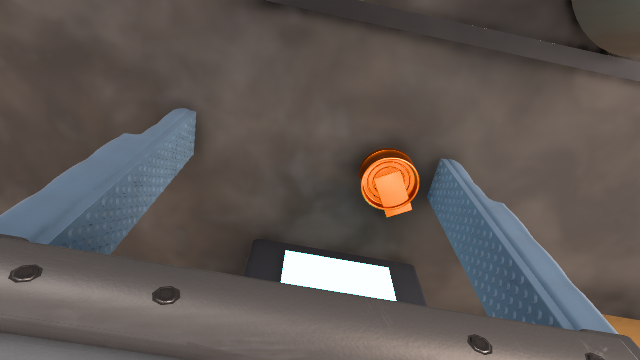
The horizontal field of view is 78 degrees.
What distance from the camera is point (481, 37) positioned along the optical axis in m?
0.18

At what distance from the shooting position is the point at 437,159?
0.683 ft

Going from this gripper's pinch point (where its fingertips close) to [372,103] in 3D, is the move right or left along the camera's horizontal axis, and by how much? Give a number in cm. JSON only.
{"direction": "right", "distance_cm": 2.8}

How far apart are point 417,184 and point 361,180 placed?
28 millimetres

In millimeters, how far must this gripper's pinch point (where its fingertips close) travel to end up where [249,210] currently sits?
51

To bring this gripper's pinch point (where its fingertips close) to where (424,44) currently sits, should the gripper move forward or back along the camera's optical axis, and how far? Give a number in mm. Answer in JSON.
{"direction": "back", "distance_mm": 24}

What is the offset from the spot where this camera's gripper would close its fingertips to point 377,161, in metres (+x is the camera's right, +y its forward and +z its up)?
(0.030, -0.016, -0.004)

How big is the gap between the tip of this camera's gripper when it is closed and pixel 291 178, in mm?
19

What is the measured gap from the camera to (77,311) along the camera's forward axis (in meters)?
0.06

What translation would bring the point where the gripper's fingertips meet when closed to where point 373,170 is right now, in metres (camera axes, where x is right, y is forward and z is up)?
(0.029, -0.010, -0.008)

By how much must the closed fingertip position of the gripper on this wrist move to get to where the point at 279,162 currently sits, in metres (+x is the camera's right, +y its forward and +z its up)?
(-0.020, 0.002, -0.003)

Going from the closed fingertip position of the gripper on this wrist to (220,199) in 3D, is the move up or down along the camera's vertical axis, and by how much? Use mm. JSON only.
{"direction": "down", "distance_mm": 24}

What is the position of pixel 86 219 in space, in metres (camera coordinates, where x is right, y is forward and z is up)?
(-0.064, 0.107, -0.011)

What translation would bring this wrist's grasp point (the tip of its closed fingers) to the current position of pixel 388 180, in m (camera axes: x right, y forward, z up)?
(0.036, -0.010, -0.013)

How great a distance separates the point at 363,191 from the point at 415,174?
2.7 cm

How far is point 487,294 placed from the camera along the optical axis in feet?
0.46

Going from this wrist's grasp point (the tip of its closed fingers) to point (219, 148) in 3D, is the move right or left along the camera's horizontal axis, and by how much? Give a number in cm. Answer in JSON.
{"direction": "left", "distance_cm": 5.1}

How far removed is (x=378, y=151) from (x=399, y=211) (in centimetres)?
3.4

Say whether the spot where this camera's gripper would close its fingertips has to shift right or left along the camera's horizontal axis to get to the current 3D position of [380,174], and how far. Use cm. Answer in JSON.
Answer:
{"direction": "right", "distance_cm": 3.2}

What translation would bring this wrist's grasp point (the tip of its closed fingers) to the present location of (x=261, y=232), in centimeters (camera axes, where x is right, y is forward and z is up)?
(-3.2, 2.1, -4.3)
